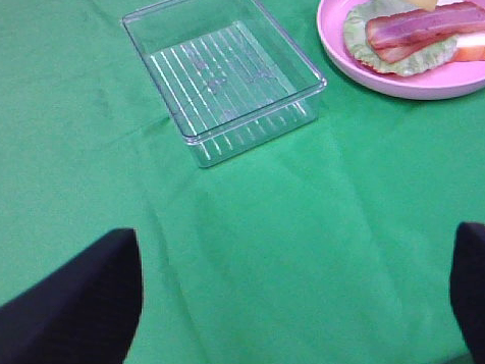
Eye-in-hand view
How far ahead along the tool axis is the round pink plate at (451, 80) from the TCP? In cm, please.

About 37.2 cm

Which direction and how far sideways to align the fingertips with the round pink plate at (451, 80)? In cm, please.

Right: 15.8 cm

